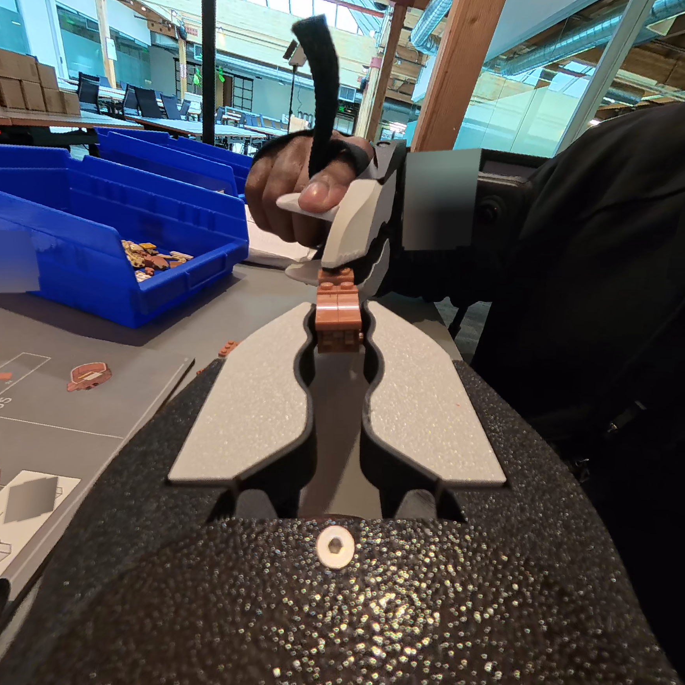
For the log: distance between the spot at (684, 539) and the spot at (496, 111), in inches?
Answer:
~201.4 in
The spot at (9, 130) or the spot at (114, 303): which one is nearer the camera?
Answer:
the spot at (114, 303)
Identify whichever of the spot at (684, 539) and the spot at (296, 406) lies farther from the camera.
Answer:
the spot at (684, 539)
How far into the scene is the spot at (673, 15), counting from the camera, in inches?
Answer:
~91.0 in
Say whether the spot at (496, 111) is located less than 340 in from the camera that shot this. Write 1 for yes and 0 for no.
Answer:
1
what is distance of the spot at (217, 175) to the camera
Measure in inches.
Answer:
~22.4 in
Kindly provide the distance between the spot at (217, 175) and the spot at (296, 406). Measure in inches.
Answer:
~24.8 in
